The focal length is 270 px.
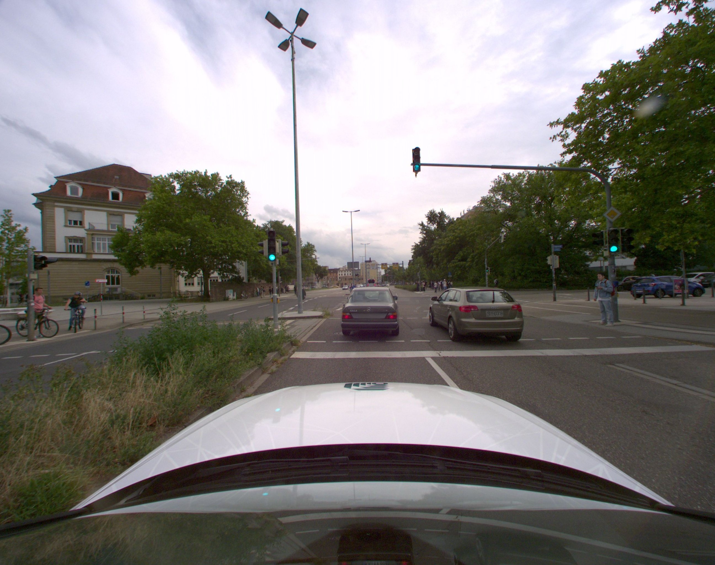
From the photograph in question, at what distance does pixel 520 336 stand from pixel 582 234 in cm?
3522

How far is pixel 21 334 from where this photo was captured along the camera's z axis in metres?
10.4

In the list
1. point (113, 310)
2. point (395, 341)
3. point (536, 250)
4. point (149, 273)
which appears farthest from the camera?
point (149, 273)

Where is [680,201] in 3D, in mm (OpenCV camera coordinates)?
(13891, -3435, 11706)

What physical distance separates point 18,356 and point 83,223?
46846 mm

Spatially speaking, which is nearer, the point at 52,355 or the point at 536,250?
the point at 52,355

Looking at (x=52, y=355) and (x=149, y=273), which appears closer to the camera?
(x=52, y=355)

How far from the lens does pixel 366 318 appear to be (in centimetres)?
685

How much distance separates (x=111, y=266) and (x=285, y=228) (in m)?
32.4

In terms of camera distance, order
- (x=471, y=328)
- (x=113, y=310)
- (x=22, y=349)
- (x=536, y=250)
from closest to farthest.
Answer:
(x=471, y=328) → (x=22, y=349) → (x=113, y=310) → (x=536, y=250)

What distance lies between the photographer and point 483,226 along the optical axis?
37.1 meters

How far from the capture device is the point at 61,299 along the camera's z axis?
35852mm

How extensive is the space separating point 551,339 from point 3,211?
4412 centimetres

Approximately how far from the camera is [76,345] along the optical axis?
8.63 metres

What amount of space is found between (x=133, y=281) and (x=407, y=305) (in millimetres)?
43533

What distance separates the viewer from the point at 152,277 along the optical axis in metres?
41.3

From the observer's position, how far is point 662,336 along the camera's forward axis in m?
6.93

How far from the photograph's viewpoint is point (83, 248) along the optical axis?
1561 inches

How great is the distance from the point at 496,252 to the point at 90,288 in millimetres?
56670

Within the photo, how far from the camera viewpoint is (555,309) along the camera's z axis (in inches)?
540

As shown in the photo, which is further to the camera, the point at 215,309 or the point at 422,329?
the point at 215,309

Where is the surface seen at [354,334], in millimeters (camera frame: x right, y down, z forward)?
(-236, 1588, 8051)

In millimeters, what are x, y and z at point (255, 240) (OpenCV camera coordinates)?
(-13499, -5059, 33775)
